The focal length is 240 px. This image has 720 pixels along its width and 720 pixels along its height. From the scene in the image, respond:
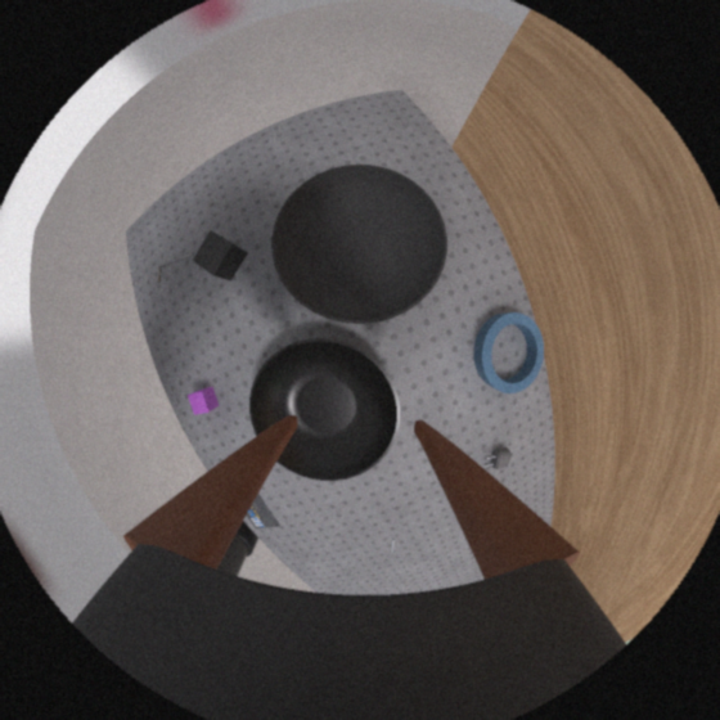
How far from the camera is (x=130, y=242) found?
255 millimetres

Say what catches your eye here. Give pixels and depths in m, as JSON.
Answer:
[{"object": "card", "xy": [261, 514], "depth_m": 0.322}, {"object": "cube", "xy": [220, 256], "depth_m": 0.225}, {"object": "bowl", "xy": [327, 408], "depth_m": 0.290}, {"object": "charger", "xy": [499, 458], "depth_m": 0.283}, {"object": "block", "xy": [203, 400], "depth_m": 0.264}]

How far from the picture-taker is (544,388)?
11.48 inches

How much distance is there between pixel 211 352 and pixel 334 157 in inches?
12.33

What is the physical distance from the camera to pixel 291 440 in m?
0.28

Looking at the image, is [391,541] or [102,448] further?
[102,448]

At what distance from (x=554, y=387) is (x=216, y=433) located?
77.9cm

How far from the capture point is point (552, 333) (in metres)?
0.47

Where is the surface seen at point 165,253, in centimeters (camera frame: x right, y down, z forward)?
(-29.8, -16.2, 26.2)

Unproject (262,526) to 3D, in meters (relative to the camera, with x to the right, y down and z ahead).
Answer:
(-0.167, 0.287, 0.326)

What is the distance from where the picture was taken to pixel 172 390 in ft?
0.96

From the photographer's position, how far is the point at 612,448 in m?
0.31

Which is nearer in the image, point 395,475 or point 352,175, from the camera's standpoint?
point 352,175

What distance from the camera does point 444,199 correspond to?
10.04 inches

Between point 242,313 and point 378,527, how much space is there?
0.38 m

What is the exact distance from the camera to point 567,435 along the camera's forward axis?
49.4 cm

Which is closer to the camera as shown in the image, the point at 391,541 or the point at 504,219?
the point at 391,541

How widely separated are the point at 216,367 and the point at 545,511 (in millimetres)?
657
